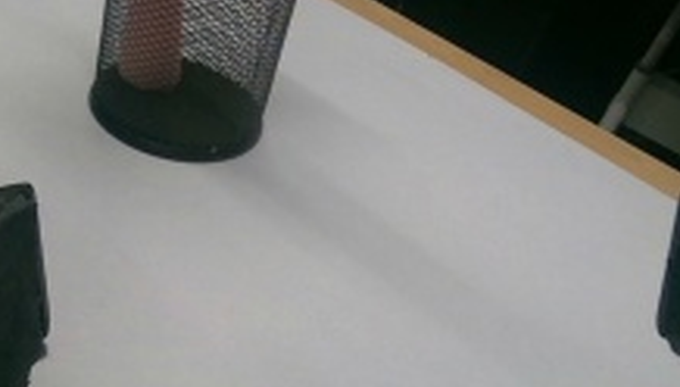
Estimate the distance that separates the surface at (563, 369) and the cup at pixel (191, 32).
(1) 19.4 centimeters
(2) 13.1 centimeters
(1)
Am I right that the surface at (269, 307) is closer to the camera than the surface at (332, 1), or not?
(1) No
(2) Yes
(2)
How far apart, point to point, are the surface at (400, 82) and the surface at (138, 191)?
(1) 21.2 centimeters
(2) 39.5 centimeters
(1)
